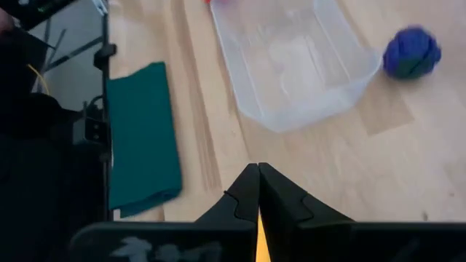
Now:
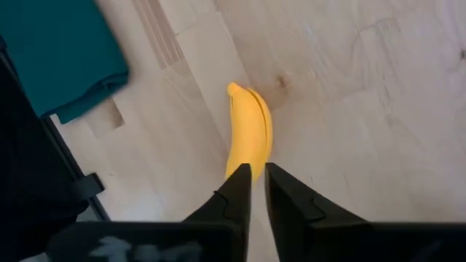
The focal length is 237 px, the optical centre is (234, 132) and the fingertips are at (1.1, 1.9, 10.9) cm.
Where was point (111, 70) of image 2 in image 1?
[170, 186]
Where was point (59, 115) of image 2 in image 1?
[121, 211]
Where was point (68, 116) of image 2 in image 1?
[127, 213]
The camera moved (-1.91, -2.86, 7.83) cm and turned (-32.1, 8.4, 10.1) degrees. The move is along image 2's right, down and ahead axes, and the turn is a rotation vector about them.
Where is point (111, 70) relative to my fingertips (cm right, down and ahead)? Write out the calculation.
Match in image 1: (170, 186)
Lens distortion: small
Corrected for the turn = (170, 186) rotated by (32.1, -8.4, -10.1) degrees = (128, 64)
Parallax in x = 128 - 111 = 17 px
Pixels from centre = 128 - 234 = -106 px
Depth = (focal length * move right - pixels from centre * move ahead) / parallax = (237 * (-1.91) - (-106) * 7.83) / 17 = (-452.67 - (-829.98)) / 17 = 377.31 / 17 = 22.2 cm
Right of the camera = (x - centre x) * depth / focal length = (111 - 234) * 22.2 / 237 = -11.5 cm
Down from the camera = (y - centre y) * depth / focal length = (70 - 132) * 22.2 / 237 = -5.8 cm
Offset = (right, down, depth) - fingertips = (-11.5, -5.8, 22.2) - (1.1, 1.9, 10.9) = (-12.6, -7.7, 11.3) cm
Between the fingers? no
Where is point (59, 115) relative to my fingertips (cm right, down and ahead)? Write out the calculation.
Match in image 1: (121, 211)
Lens distortion: small
Corrected for the turn = (121, 211) rotated by (32.1, -8.4, -10.1) degrees = (86, 98)
Parallax in x = 86 - 59 = 27 px
Pixels from centre = 86 - 234 = -148 px
Depth = (focal length * move right - pixels from centre * move ahead) / parallax = (237 * (-1.91) - (-148) * 7.83) / 27 = (-452.67 - (-1158.84)) / 27 = 706.17 / 27 = 26.2 cm
Right of the camera ~ -19.6 cm
Down from the camera ~ -2.0 cm
Offset = (right, down, depth) - fingertips = (-19.6, -2.0, 26.2) - (1.1, 1.9, 10.9) = (-20.7, -3.9, 15.3) cm
Between the fingers? no
